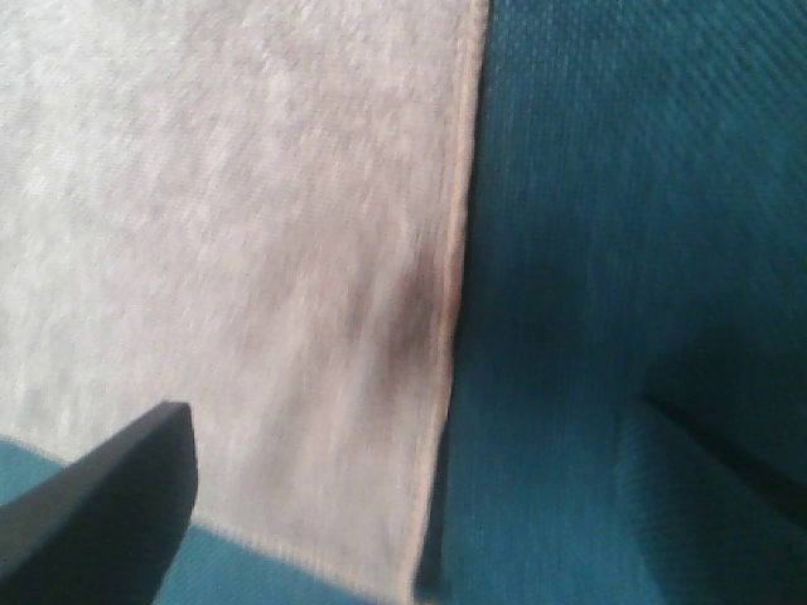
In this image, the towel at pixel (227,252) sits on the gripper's left.
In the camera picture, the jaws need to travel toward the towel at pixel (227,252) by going up.
